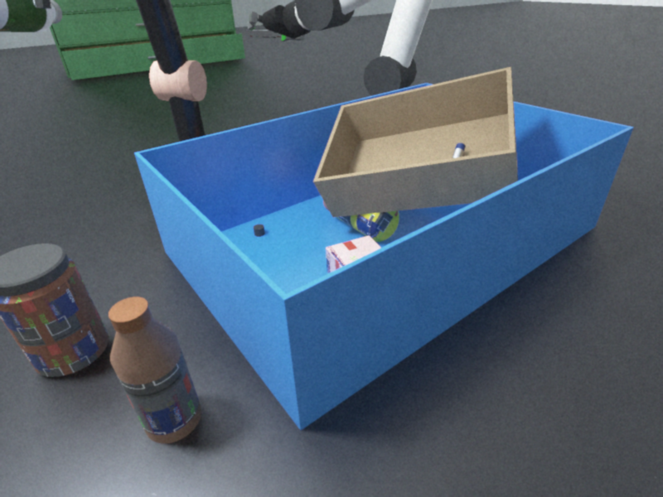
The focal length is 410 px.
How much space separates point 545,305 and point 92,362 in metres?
0.568

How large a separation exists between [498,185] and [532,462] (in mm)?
325

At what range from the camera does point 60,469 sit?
37.9 cm

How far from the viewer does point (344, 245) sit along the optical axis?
58.4 centimetres

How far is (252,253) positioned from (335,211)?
14.8cm

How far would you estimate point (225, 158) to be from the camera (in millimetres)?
657

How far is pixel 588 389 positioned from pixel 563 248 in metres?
0.275

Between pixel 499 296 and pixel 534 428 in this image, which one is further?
pixel 499 296

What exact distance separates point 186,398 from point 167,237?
0.289 metres

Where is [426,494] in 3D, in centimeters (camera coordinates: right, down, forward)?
(8.1, 21.1, 35.1)

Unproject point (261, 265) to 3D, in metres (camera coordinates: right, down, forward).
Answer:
(-0.107, 0.026, 0.627)

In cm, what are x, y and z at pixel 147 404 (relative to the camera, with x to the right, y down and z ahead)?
(-16.2, 13.8, 36.1)

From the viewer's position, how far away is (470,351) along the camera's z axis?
0.479m

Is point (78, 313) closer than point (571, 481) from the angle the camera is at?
No

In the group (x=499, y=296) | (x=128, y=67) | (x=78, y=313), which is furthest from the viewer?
(x=128, y=67)

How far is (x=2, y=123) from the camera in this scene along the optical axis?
1.310 metres

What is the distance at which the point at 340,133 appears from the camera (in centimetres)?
69.7

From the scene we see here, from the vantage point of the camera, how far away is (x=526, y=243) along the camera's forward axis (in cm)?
54.5

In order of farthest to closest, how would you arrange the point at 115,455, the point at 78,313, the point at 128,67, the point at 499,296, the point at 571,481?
the point at 128,67 > the point at 499,296 > the point at 78,313 > the point at 115,455 > the point at 571,481

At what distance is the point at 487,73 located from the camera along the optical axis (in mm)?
618

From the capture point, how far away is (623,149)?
2.013ft

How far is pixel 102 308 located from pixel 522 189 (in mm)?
561
